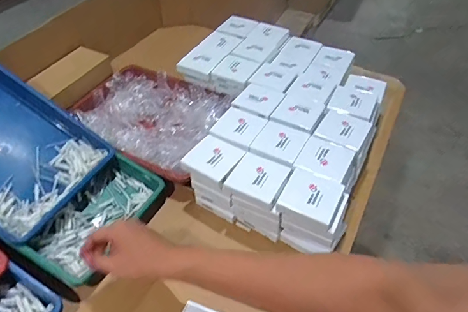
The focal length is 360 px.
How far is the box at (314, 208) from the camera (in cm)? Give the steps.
Edge pixels: (281, 192), (337, 211)
Real size ≈ 9.4 cm
Size in the image = sqrt((337 - 281)^2 + (211 - 192)^2) = 59 px
Depth = focal length * real size / size in the image = 360 * 9.4 / 59 = 57.4 cm
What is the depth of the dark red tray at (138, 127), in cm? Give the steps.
Edge pixels: (70, 109), (230, 96)
Real size ≈ 35.8 cm
Size in the image = sqrt((230 - 70)^2 + (109 - 96)^2) = 161 px
Depth = focal length * real size / size in the image = 360 * 35.8 / 161 = 80.0 cm
